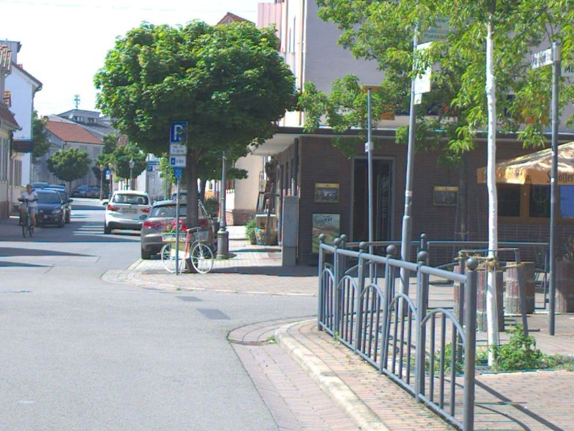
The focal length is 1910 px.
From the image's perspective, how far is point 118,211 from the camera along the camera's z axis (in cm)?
6773

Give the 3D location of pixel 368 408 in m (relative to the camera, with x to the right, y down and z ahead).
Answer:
(0.55, 1.29, 12.90)

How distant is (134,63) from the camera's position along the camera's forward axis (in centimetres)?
3859

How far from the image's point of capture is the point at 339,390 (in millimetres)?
14503

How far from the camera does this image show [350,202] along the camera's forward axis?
40.5m

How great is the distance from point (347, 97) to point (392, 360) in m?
19.4

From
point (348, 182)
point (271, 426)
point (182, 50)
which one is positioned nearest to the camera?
point (271, 426)

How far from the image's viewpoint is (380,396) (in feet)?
44.3

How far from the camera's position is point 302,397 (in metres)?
14.4

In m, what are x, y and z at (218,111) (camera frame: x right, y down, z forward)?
(-1.33, -2.03, 37.24)

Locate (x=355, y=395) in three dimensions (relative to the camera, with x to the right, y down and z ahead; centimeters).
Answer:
(49, 128, 1375)

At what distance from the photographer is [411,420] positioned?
12085 mm

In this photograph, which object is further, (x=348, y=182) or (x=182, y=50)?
(x=348, y=182)

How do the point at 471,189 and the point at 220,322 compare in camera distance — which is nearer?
the point at 220,322

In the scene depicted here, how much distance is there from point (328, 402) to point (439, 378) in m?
1.26

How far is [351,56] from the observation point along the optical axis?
40.4 m

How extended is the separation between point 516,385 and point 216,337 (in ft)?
22.6

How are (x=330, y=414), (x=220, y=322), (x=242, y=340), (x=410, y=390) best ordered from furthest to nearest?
(x=220, y=322), (x=242, y=340), (x=410, y=390), (x=330, y=414)

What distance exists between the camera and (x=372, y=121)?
36079 millimetres

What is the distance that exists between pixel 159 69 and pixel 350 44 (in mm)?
4845

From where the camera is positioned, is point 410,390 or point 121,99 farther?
point 121,99

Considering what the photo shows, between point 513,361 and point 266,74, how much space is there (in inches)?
874

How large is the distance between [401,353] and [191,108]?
75.4 ft
